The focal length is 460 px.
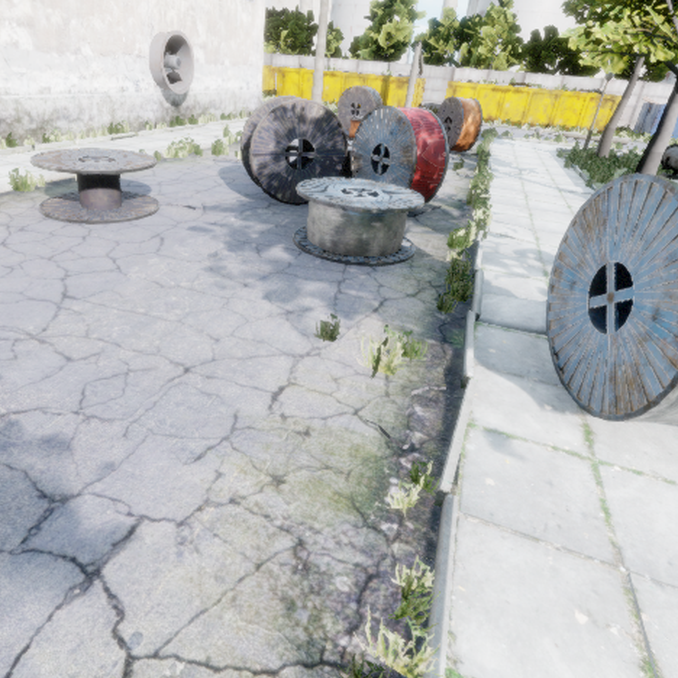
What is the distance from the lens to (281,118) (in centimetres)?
860

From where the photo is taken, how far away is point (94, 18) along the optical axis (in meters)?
13.2

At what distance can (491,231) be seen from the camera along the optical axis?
30.2 ft

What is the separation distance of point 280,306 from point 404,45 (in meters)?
46.2

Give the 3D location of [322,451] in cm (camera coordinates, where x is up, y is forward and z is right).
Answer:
(-85, 366, -15)

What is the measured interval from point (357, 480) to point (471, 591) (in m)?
0.96

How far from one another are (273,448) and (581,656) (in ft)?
7.05

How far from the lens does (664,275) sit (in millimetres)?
3605

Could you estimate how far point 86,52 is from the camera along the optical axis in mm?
13299

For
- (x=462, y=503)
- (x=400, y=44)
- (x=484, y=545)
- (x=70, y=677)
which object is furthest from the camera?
(x=400, y=44)

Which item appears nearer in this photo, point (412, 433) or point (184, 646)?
point (184, 646)

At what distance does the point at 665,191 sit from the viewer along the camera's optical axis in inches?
142

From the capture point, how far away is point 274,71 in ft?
136

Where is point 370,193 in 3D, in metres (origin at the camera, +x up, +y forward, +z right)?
(2.45, 7.63, 0.49)

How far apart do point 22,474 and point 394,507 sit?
8.36ft

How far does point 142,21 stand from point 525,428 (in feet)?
60.5

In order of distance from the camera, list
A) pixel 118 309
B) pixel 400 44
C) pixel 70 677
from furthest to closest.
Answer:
pixel 400 44
pixel 118 309
pixel 70 677

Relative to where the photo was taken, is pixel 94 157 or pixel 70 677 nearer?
pixel 70 677

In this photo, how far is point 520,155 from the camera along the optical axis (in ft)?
65.9

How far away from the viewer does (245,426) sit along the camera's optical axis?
3765mm

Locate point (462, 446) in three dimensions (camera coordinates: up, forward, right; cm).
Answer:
(-85, 392, 97)

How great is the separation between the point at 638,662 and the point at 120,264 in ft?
20.7

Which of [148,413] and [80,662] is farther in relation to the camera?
[148,413]
